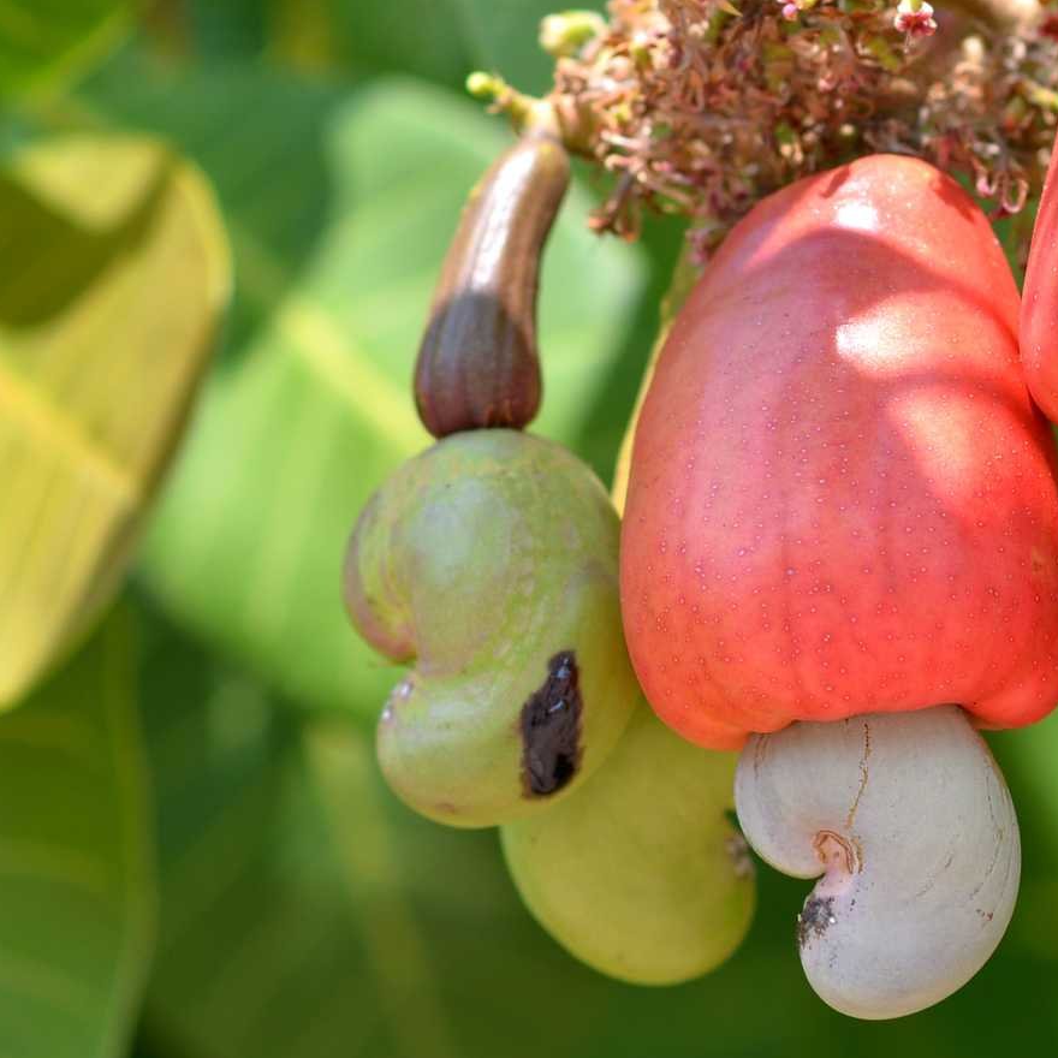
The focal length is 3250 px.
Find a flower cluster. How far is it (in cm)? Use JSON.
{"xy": [804, 78], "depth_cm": 36.0}
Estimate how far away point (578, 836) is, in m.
0.36
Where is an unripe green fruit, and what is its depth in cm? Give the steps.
Position in the image: (492, 626)
Endpoints: (485, 431), (500, 822)
Apparent size = √((500 − 485)² + (822 − 431)²) = 391 px
True size ≈ 4.2 cm
Distance from the camera = focal length × true size ÷ apparent size = 3250 × 4.2 ÷ 391 = 34.9 cm
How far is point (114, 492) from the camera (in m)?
0.48
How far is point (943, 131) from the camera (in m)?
0.37
